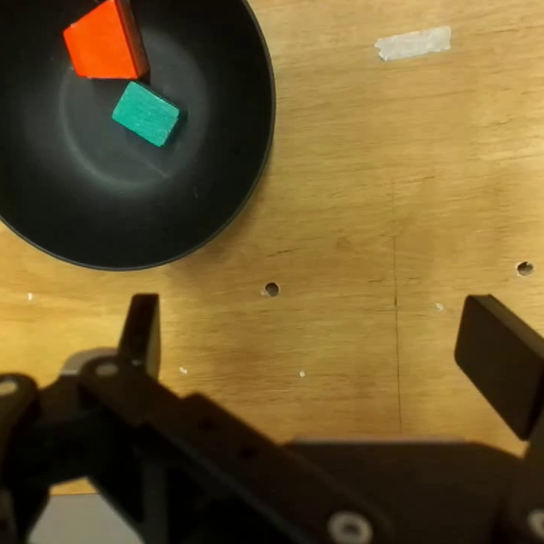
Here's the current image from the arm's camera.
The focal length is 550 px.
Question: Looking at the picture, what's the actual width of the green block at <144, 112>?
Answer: Looks like 3.3 centimetres.

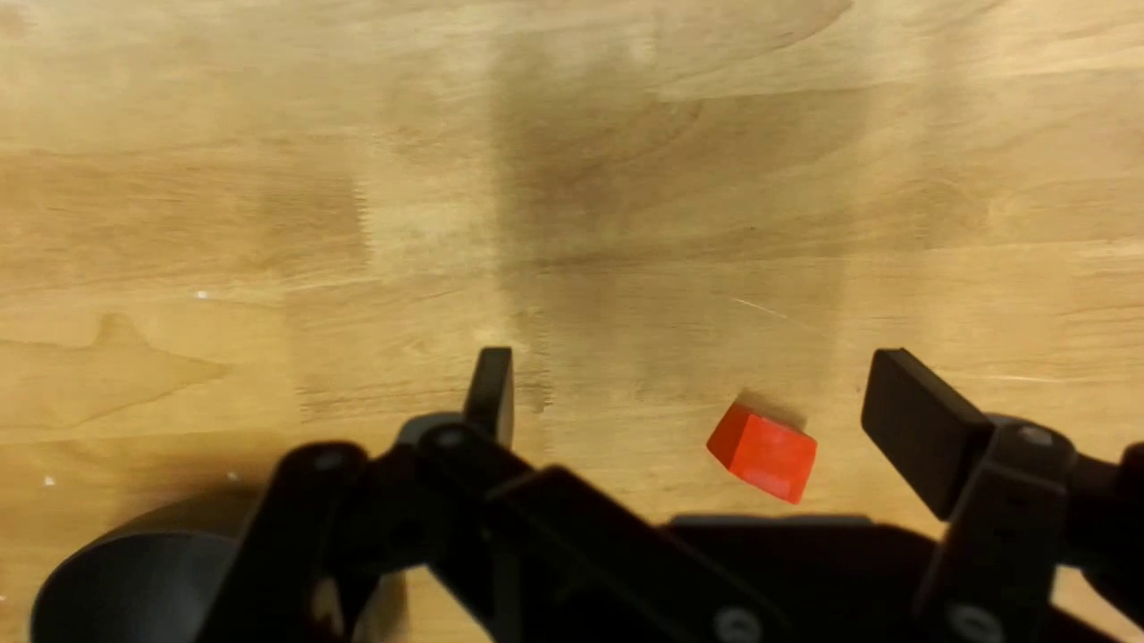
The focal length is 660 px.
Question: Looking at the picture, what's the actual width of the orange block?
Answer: Looks like 3.3 centimetres.

